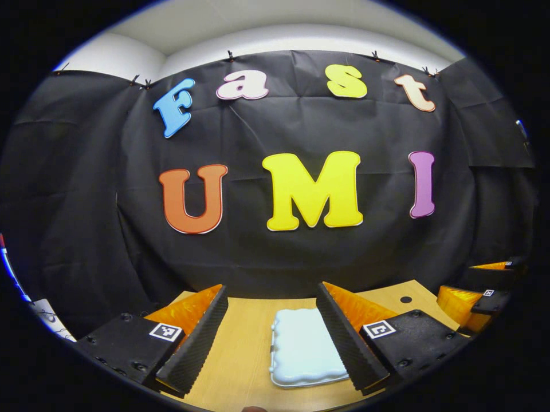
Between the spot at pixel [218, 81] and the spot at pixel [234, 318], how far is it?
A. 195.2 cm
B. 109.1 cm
B.
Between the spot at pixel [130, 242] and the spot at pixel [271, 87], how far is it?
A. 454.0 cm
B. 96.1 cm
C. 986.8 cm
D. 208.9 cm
B.
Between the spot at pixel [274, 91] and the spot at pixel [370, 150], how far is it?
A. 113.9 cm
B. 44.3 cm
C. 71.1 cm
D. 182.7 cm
B.
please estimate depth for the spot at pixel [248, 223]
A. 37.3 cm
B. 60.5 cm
B.
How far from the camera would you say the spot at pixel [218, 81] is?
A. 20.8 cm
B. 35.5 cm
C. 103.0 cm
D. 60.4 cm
D.
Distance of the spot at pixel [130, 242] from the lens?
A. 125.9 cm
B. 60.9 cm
B.
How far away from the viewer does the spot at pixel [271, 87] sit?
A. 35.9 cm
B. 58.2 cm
B.
